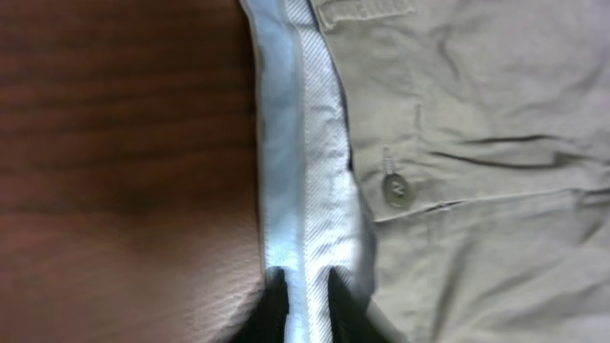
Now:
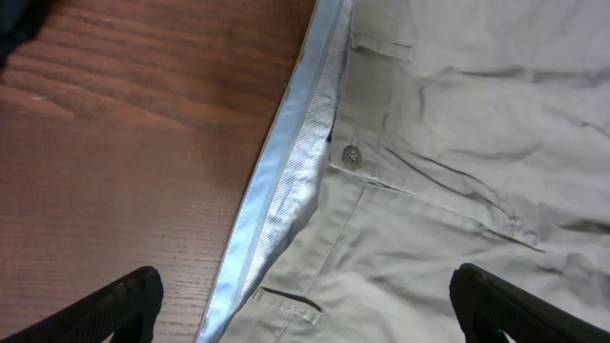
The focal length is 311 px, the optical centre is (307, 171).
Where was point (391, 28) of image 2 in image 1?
out of view
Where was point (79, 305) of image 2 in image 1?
on the gripper
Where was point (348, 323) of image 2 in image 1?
out of view
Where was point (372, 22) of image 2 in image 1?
out of view
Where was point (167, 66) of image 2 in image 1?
out of view
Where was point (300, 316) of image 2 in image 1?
out of view
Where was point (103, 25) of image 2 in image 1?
out of view
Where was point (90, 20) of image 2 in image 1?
out of view
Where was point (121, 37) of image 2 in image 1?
out of view
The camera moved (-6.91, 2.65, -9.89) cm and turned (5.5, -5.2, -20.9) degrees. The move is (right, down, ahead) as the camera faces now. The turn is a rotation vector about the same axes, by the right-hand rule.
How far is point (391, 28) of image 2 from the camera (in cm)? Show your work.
Same point in image 1: out of view, so can't triangulate
Estimated depth: about 24.5 cm
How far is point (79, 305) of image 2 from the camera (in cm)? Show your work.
Same point in image 1: it moves with the camera, so can't triangulate
Estimated depth: about 6.7 cm
